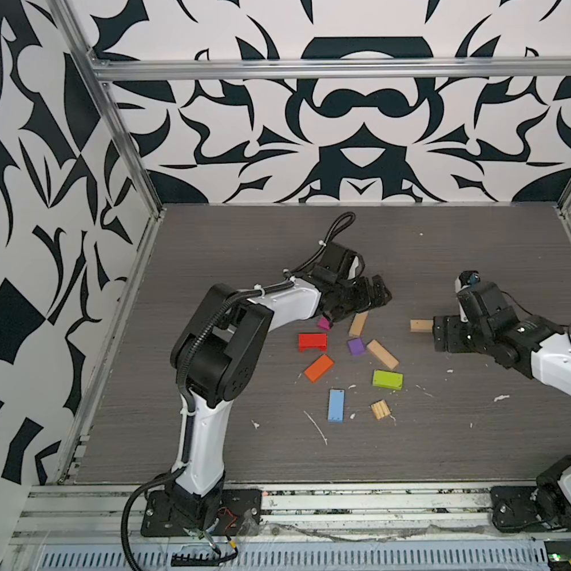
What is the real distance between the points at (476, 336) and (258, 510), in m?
0.481
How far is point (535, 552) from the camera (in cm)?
71.8
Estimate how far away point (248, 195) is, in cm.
126.0
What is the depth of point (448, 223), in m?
1.257
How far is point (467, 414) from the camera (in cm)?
86.8
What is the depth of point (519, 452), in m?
0.823
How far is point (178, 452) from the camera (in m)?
0.619
